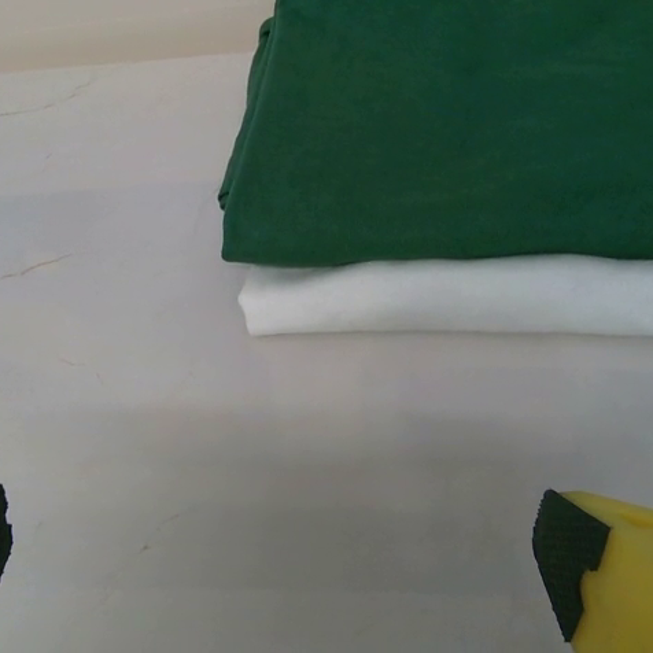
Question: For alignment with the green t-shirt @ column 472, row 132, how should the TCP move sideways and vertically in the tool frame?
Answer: Right by 9.1 cm; up by 4.1 cm

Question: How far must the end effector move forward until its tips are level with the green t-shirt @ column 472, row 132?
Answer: 18.7 cm

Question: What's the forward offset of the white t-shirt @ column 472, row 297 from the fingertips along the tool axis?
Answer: 11.6 cm

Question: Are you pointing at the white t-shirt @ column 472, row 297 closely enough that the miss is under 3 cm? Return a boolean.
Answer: False

